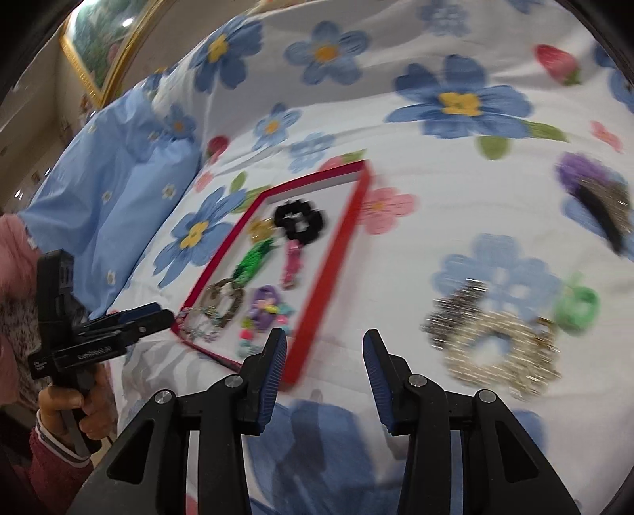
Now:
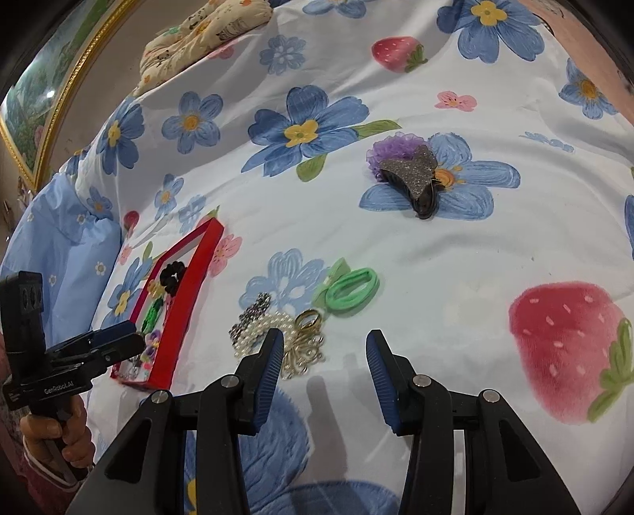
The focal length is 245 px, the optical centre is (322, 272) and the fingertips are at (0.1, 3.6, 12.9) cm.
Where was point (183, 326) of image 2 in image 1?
[327, 292]
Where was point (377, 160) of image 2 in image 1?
[572, 172]
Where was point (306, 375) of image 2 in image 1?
[541, 394]
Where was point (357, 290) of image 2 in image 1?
[586, 309]
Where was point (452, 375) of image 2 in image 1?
out of view
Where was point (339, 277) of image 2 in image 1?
[574, 290]
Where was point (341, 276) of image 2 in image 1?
[575, 290]
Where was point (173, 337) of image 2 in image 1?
[318, 306]
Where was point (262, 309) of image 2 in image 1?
[475, 302]
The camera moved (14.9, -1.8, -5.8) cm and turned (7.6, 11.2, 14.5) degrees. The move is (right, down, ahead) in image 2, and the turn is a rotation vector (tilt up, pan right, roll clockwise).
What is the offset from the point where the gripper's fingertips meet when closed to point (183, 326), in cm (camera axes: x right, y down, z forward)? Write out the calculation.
Same point in image 1: (327, 292)
Lens distortion: too large to triangulate
Depth by eye ≈ 26.8 cm
Right of the camera ≈ -17.6 cm
Down from the camera ≈ 6.9 cm
Offset = (right, down, depth) - fingertips = (-17.6, 6.9, 26.8) - (0.1, 3.6, 12.9) = (-17.7, 3.3, 13.9) cm
Would closing now pinch that exact spot? no
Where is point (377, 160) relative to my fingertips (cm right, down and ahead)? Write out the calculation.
Same point in image 1: (572, 172)
Lens distortion: too large to triangulate
Depth by eye ≈ 26.8 cm
Right of the camera ≈ 6.7 cm
Down from the camera ≈ -13.5 cm
Offset = (right, down, depth) - fingertips = (6.7, -13.5, 26.8) - (0.1, 3.6, 12.9) = (6.6, -17.1, 13.9) cm
Would closing now pinch that exact spot? no
